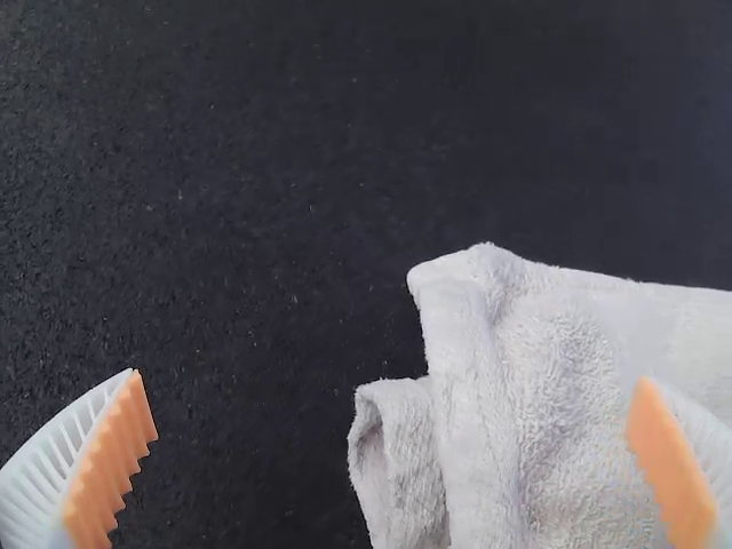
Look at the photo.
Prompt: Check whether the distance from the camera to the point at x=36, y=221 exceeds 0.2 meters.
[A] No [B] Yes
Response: A

